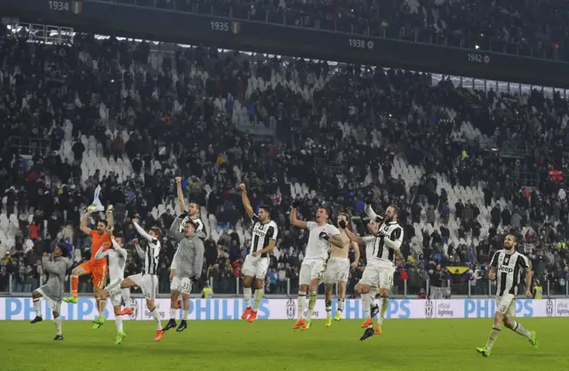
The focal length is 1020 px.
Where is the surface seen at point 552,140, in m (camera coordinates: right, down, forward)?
(15.99, -2.70, 60.81)

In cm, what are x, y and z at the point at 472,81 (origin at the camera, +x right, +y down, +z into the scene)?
(1182, -654, 6406)

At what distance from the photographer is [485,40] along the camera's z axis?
200ft

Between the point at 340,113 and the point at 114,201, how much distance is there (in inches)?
723

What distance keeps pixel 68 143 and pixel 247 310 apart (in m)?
21.3

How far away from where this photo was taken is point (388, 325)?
3303 centimetres

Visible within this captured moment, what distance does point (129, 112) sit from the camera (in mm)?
46125

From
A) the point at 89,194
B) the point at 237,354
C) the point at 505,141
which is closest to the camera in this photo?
the point at 237,354

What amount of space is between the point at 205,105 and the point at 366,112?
1053 centimetres

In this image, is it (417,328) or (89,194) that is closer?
(417,328)

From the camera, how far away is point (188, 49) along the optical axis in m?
53.4

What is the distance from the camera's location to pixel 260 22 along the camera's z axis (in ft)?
177

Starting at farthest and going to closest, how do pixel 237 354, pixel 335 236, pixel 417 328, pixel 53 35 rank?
pixel 53 35
pixel 417 328
pixel 335 236
pixel 237 354

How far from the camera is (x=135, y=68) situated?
50500 mm

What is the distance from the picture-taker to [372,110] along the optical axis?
55812 millimetres

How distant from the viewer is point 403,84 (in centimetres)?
5900

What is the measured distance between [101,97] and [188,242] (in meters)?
25.3

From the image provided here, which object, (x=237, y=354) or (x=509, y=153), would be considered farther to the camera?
(x=509, y=153)

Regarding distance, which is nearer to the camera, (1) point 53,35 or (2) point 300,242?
(2) point 300,242

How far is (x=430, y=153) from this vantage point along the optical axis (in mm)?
54969

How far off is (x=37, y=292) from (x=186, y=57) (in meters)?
30.0

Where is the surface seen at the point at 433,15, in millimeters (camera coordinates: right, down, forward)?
(8965, -10223, 61375)

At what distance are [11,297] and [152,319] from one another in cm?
512
